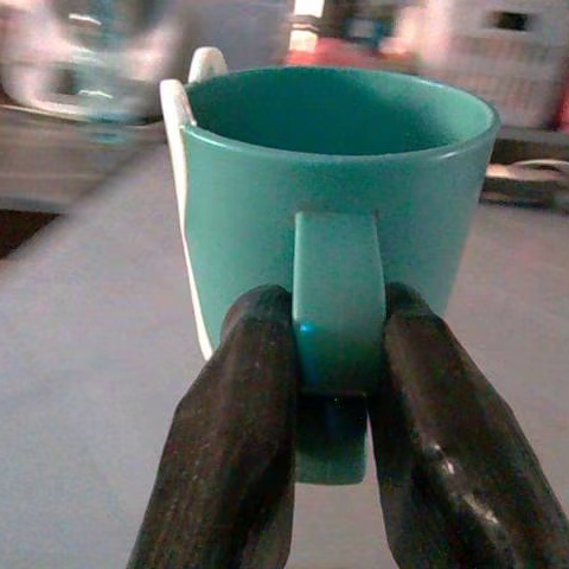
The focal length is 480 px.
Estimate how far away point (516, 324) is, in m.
0.375
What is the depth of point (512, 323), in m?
0.376
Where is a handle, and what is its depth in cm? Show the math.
Position in the image: (339, 299)
Opposite edges: (293, 304), (384, 304)
Size in the image = 384 - 293 = 91 px
Real size ≈ 1.4 cm
Distance from the camera = focal length × real size / size in the image = 480 × 1.4 / 91 = 7.4 cm
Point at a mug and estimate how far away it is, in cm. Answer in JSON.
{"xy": [328, 183], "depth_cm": 8.8}
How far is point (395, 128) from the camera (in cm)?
16.4
